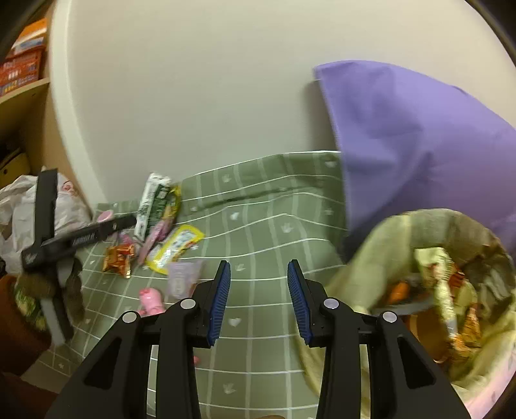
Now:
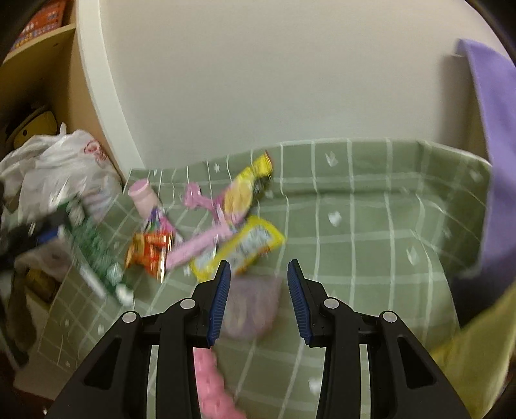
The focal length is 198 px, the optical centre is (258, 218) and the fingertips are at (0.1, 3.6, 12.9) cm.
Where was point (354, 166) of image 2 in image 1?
[242, 180]
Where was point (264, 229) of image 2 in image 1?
[190, 231]
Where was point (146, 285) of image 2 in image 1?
[118, 283]
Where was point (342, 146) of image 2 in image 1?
[232, 169]
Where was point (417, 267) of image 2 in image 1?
[293, 236]
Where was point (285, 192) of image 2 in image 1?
[205, 205]
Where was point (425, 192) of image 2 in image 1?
[300, 186]
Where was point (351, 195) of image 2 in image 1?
[246, 200]
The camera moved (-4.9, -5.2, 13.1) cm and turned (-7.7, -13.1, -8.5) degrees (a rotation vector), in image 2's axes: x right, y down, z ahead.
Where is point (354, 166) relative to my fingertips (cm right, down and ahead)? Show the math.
Same point in image 1: (242, 180)
Lens distortion: too large to triangulate
Depth by eye ≈ 20.6 cm
Right of the camera ≈ 11.3 cm
Down from the camera ≈ -6.1 cm
Offset = (right, down, depth) - fingertips = (11.3, -6.1, 20.6) - (0.1, 3.6, 12.9) = (11.2, -9.7, 7.7) cm
Between the fingers? no
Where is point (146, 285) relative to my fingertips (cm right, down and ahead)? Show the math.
Same point in image 1: (118, 283)
Lens distortion: noticeable, but triangulation still works here
With the camera's turn undone = (118, 283) rotated by (7.7, 13.1, 8.5) degrees = (175, 234)
Shift in y = 234 - 285 = -51 px
Pixels from centre = 234 - 218 = 16 px
Depth = (focal length × move down - pixels from centre × move ahead) / shift = (198 × (-5.2) - 16 × 13.1) / (-51) = (-1029.6 - 209.6) / (-51) = -1239.2 / (-51) = 24.3 cm
Right of the camera ≈ -16.1 cm
Down from the camera ≈ 9.7 cm
Offset = (right, down, depth) - fingertips = (-16.1, 9.7, 24.3) - (0.1, 3.6, 12.9) = (-16.2, 6.1, 11.4) cm
Between the fingers? no
